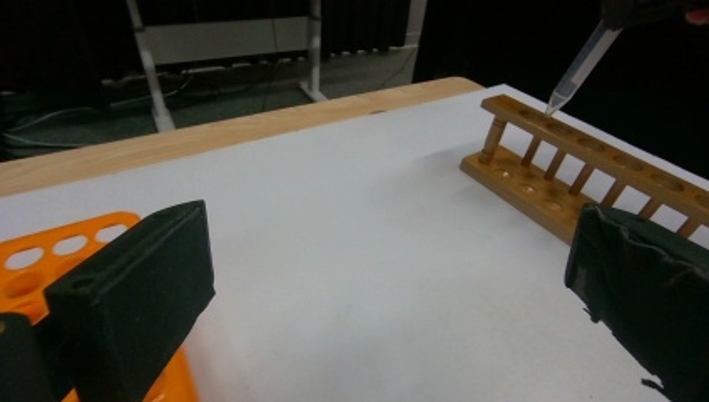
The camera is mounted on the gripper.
Q1. What's the distance between the point at (219, 67) and the point at (345, 190)? Give it in millimetres.
A1. About 2030 millimeters.

Q2. what is distance of the point at (497, 298) to the camera
Give it in millimetres.
A2. About 280 millimeters.

Q3. Compute the depth of the point at (219, 67) in camera coordinates. Give it in millimetres.
A3. About 2085 millimeters.

Q4. The point at (191, 30) or the point at (168, 248), which one's closer?
A4. The point at (168, 248).

Q5. Would you say the point at (345, 190) sits under 800 millimeters away from the camera? (yes/no)
A5. Yes.

Q6. How far into the scene is the point at (566, 133), counting from the camera? Give it in millimetres.
A6. About 321 millimeters.

Q7. Estimate the camera's range to the point at (181, 168). Give it in millimetres.
A7. About 369 millimeters.

